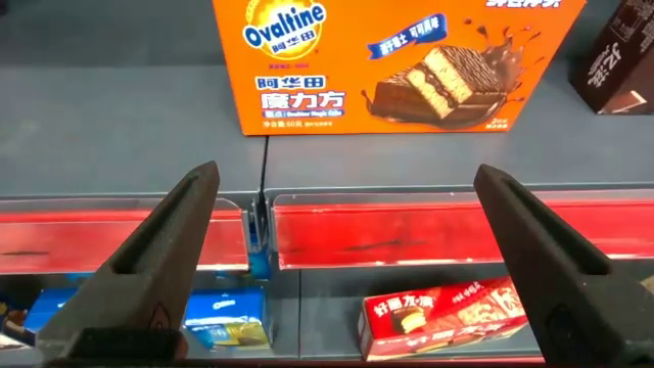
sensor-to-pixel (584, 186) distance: 190 mm.
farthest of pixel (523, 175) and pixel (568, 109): Pixel (568, 109).
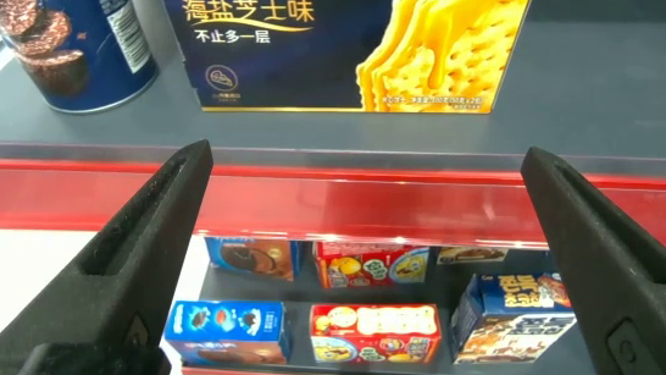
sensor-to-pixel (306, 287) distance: 566 mm.
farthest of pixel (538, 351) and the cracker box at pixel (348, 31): Pixel (538, 351).
